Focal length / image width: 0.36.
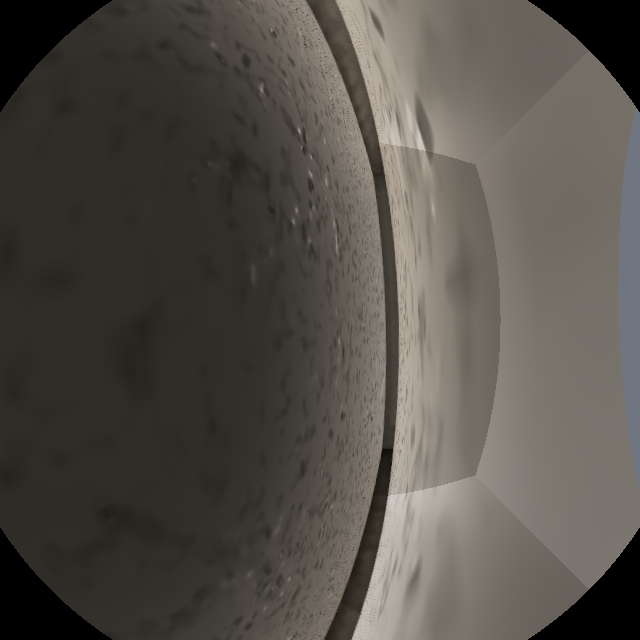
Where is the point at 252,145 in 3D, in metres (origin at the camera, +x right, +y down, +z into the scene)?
(-0.059, -0.154, 0.156)

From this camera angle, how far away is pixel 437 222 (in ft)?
0.214

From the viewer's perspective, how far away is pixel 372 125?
3.927ft

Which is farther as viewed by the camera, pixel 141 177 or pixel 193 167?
pixel 193 167

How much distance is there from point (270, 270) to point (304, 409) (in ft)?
0.532

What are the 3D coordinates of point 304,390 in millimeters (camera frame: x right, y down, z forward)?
(-18, 82, 258)

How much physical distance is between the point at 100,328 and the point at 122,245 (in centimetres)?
3.7

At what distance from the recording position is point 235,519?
0.392 ft

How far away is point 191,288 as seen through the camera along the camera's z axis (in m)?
0.113

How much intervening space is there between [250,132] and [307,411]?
30.4 centimetres

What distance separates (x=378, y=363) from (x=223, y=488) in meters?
1.180

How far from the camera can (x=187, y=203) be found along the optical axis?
0.341 ft

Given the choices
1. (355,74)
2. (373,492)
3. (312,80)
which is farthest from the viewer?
(373,492)

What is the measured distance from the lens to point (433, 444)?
0.237ft

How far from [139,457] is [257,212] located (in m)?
0.187

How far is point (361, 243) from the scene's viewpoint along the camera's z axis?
0.735m

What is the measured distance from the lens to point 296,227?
246 mm

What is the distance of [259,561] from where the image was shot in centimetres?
12.9

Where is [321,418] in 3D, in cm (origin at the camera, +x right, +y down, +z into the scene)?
(0.2, 14.2, 31.1)

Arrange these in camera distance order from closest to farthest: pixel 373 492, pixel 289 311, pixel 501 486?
pixel 501 486 < pixel 289 311 < pixel 373 492

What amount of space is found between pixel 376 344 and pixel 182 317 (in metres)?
1.070

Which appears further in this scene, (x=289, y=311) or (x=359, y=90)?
(x=359, y=90)

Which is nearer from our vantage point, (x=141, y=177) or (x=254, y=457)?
(x=141, y=177)
